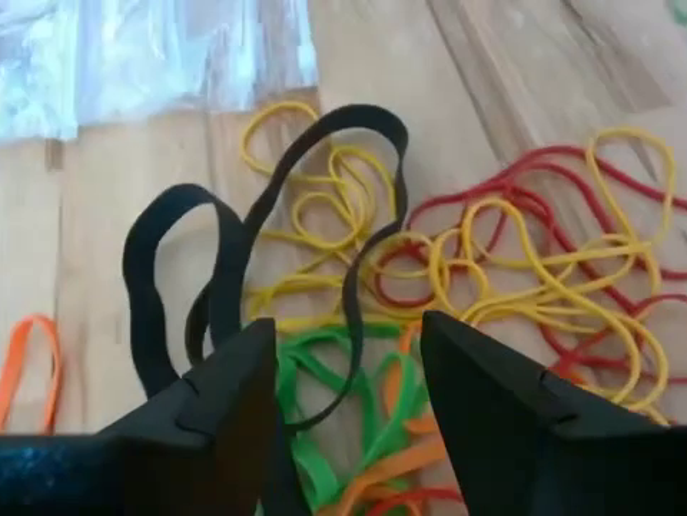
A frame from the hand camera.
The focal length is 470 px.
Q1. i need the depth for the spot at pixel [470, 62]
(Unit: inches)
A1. 9.4 in, roughly.

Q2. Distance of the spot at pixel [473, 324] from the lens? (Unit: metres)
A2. Maybe 0.176 m.

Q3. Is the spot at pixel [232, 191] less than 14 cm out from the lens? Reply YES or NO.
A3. NO

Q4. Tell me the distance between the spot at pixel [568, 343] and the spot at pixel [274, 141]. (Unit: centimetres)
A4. About 15.1 cm apart.

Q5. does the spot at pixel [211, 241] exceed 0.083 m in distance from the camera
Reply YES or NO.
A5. YES

